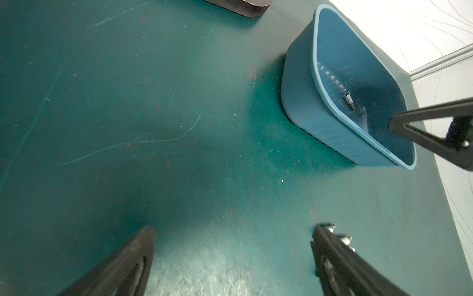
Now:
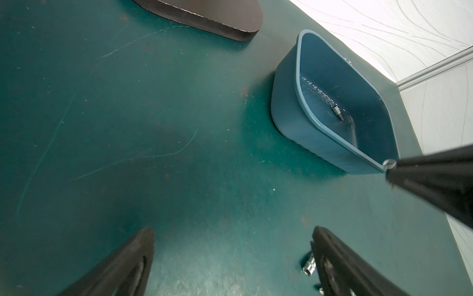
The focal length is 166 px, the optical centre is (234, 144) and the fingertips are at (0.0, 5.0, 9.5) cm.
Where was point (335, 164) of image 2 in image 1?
[345, 156]
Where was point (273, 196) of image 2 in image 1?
[281, 188]
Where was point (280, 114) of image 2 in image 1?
[291, 99]
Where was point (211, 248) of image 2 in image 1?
[215, 242]
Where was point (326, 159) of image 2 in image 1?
[337, 149]
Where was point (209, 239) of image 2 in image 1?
[213, 232]
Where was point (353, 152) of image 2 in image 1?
[369, 141]
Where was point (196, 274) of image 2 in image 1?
[200, 268]
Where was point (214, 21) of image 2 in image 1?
out of view
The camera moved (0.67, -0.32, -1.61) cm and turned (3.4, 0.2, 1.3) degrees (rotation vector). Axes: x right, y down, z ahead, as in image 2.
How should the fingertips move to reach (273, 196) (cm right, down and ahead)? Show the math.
In image 1: (281, 188)
Lens distortion: small
With the camera's turn undone = (281, 188) rotated by (-3.4, -0.2, -1.3) degrees = (282, 198)
Parallax in x = 282 - 273 = 9 px, too small to triangulate
Depth ≈ 20.6 cm
Right of the camera ≈ 4.9 cm
Down from the camera ≈ 6.1 cm
Offset = (right, down, depth) - fingertips = (4.9, 6.1, 20.6) - (0.0, 5.0, 9.5) = (4.9, 1.1, 11.1) cm
Between the fingers? no
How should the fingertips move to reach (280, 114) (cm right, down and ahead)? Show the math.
In image 1: (291, 99)
Lens distortion: small, but non-square pixels can throw off triangulation
Depth ≈ 21.9 cm
Right of the camera ≈ 6.1 cm
Down from the camera ≈ -3.6 cm
Offset = (right, down, depth) - fingertips = (6.1, -3.6, 21.9) - (0.0, 5.0, 9.5) = (6.1, -8.6, 12.4) cm
Between the fingers? no
